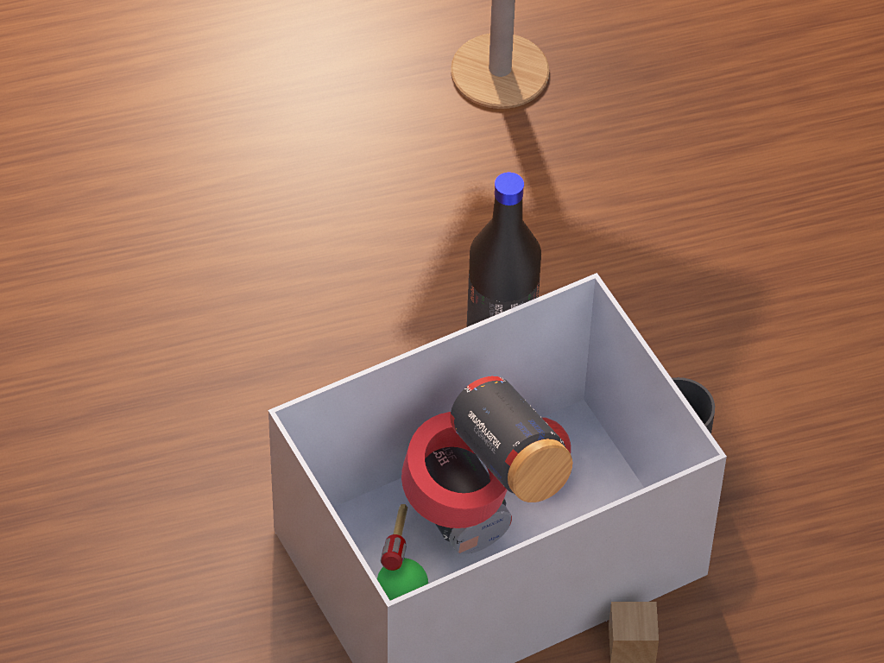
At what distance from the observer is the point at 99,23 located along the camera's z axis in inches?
145.95

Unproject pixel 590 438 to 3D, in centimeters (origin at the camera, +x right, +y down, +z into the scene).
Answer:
(16.1, 11.6, 335.4)

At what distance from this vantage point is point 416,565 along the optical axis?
3196mm

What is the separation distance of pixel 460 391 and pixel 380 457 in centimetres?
11.2

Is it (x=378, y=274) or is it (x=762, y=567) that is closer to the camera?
(x=762, y=567)

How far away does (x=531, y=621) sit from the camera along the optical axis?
313.7cm

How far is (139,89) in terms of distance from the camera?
364.6 centimetres

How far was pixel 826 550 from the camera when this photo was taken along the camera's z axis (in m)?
3.28

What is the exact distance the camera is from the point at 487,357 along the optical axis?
10.576 ft

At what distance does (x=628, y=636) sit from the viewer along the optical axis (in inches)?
124.20

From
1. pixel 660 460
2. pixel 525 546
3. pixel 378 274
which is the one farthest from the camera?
pixel 378 274

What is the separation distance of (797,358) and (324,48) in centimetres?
69.9

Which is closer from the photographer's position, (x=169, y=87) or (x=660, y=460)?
(x=660, y=460)

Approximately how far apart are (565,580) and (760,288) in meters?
0.54

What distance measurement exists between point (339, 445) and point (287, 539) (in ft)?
0.38

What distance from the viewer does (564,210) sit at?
139.67 inches

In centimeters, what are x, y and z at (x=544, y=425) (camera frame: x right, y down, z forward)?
(10.2, 9.4, 309.6)

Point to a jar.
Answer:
(511, 439)
